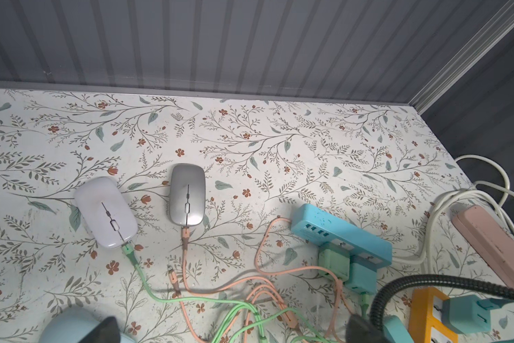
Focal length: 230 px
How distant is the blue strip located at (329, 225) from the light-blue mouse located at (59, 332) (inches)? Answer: approx. 14.4 in
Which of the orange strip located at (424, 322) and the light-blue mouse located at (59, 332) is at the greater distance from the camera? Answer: the orange strip
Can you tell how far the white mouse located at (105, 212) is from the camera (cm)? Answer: approx. 31.9 cm
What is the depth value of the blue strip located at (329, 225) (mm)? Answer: approx. 355 mm
